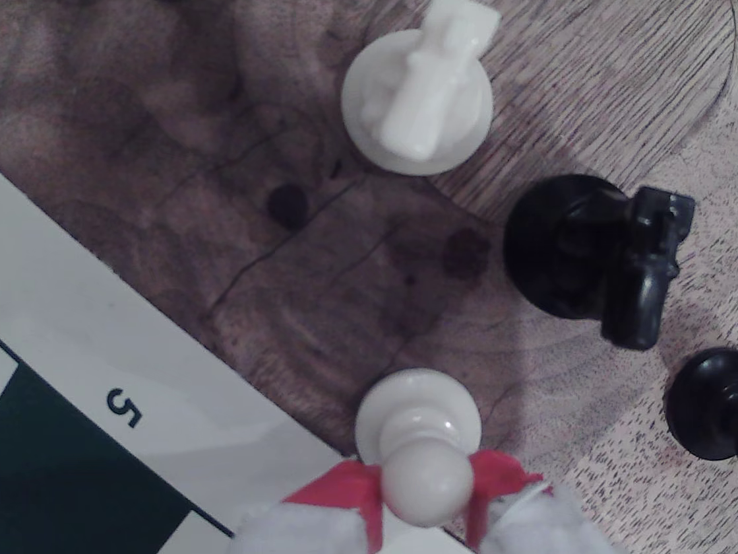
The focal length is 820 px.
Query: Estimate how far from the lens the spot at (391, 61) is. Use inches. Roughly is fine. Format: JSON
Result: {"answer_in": 4}
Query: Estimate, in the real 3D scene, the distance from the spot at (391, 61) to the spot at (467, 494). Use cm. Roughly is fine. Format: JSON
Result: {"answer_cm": 6}
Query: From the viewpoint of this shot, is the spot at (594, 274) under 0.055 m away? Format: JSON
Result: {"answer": false}
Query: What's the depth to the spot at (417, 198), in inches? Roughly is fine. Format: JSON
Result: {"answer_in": 5}
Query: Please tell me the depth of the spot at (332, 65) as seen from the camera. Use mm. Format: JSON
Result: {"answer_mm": 117}
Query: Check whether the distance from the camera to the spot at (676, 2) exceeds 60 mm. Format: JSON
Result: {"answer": true}
